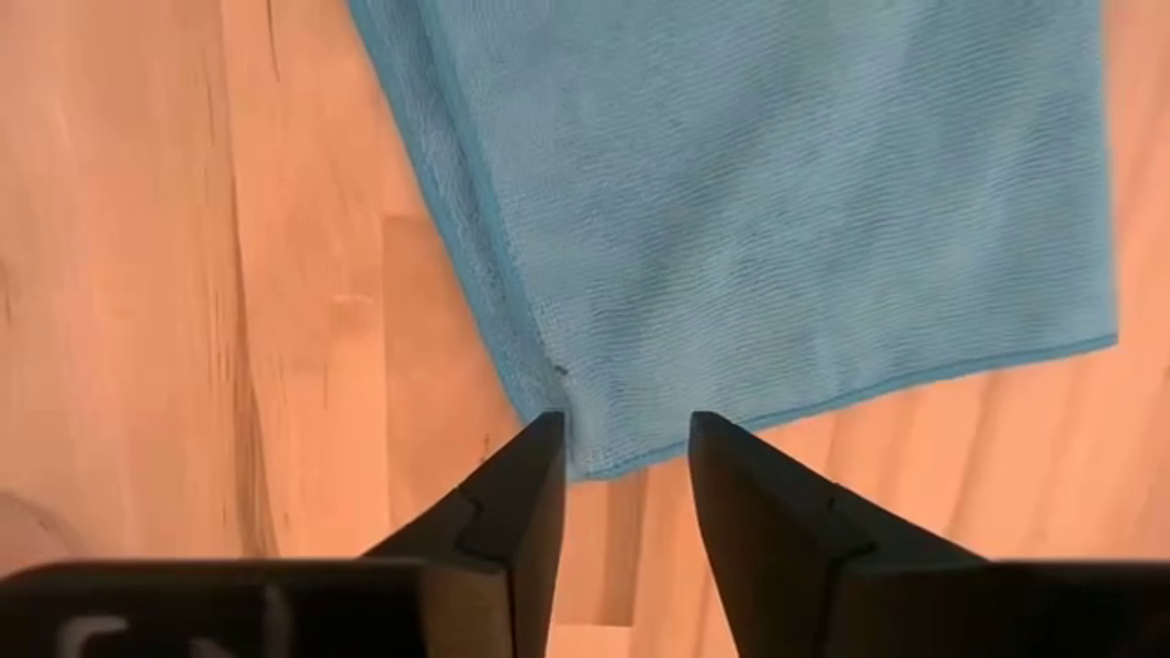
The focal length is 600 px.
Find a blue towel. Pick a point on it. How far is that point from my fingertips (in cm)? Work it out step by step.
Where the fingertips would meet: pixel (639, 433), depth ≈ 10.9 cm
Blue towel: pixel (765, 192), depth ≈ 18.8 cm
Ahead = object depth − fingertip depth = 18.8 − 10.9 = 7.9 cm
Right of the fingertips ≈ 4.8 cm
Down from the fingertips ≈ -6.2 cm
Total distance = √(ahead² + right² + down²) = √(7.9² + 4.8² + (-6.2)²) = 11.1 cm
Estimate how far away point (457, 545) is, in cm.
6.0
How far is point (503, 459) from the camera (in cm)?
8.3
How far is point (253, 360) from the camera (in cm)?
20.0
